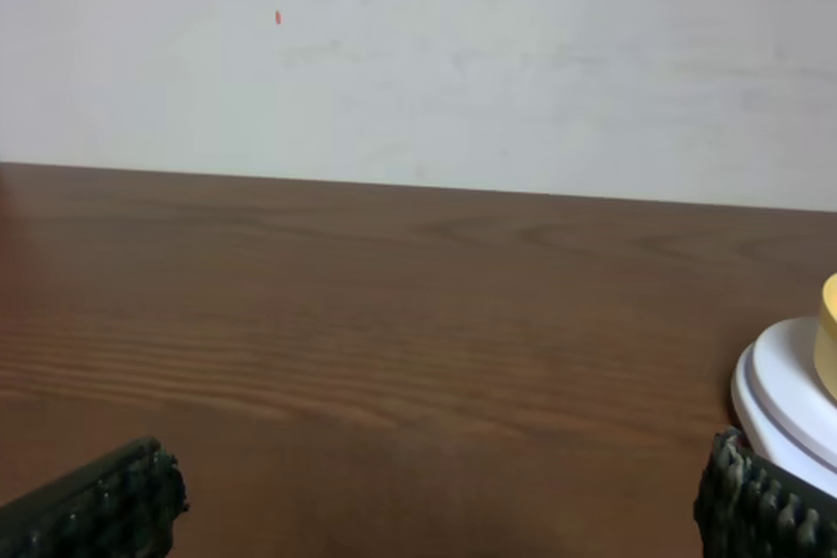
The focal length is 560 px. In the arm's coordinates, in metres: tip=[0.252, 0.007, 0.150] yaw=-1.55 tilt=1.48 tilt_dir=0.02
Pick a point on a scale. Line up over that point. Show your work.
Scale: at (825, 425)
Spot straight below the gripper: below the image
Error right in the image ≈ 0.199 m
Error up in the image ≈ 0.137 m
Image right, in the arm's axes = (cos(yaw), sin(yaw)) = (cos(-1.55), sin(-1.55)) = (0.021, -1.000)
Image up, in the arm's axes = (-sin(yaw), cos(yaw)) = (1.000, 0.021)
Move = error right · image right + error up · image up = 0.199 · (0.021, -1.000) + 0.137 · (1.000, 0.021) = (0.141, -0.196) m
Target = tip + move = (0.252, 0.007) + (0.141, -0.196) = (0.393, -0.189) m
Distance to move = √(0.141² + (-0.196)²) = 0.241 m
Lined up before the move (within 0.02 m)? 0.241 ≥ 0.02, so no
